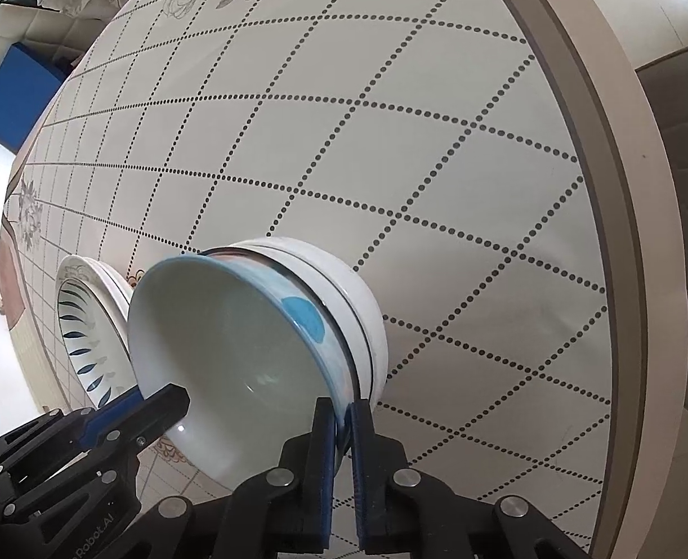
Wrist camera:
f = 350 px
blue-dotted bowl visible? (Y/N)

Y

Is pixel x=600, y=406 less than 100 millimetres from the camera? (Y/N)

N

